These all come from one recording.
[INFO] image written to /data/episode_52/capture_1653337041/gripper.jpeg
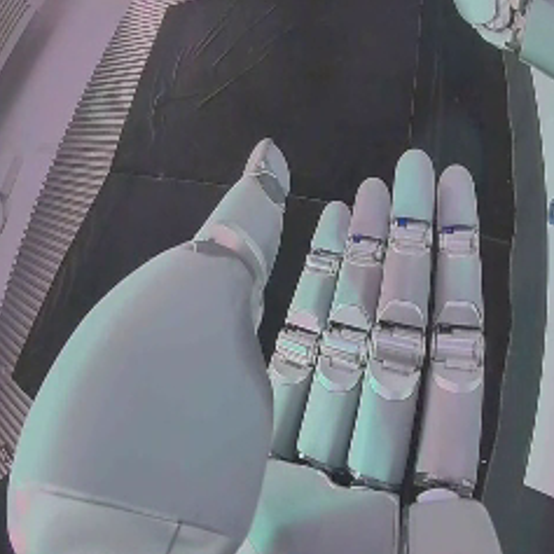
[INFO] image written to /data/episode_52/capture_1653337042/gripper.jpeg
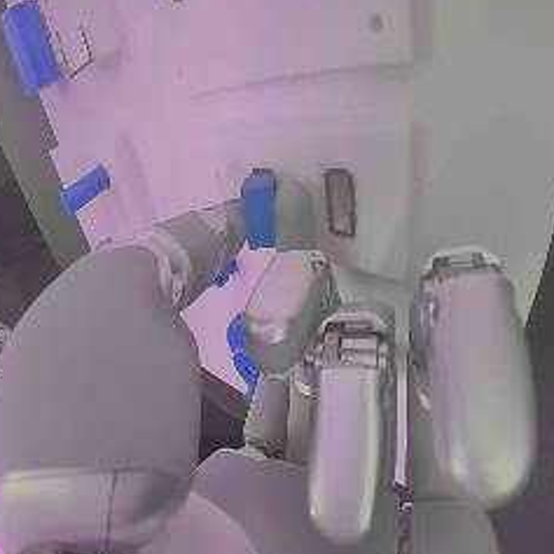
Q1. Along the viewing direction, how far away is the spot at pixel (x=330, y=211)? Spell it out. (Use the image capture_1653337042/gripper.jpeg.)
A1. one hundred twenty-six millimetres

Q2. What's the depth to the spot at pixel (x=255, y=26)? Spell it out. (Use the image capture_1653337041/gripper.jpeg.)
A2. one thousand twenty-two millimetres

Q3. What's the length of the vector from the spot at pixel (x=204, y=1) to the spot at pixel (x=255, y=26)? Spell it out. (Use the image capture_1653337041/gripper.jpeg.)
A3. three hundred fifty-four millimetres

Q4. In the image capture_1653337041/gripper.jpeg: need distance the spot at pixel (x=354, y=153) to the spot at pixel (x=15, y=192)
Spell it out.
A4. one thousand seven hundred thirty-three millimetres

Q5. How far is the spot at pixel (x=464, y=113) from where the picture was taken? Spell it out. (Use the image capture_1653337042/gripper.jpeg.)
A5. eighty-five millimetres

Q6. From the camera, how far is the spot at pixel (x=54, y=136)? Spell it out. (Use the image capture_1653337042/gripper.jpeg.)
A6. two hundred seventy-eight millimetres

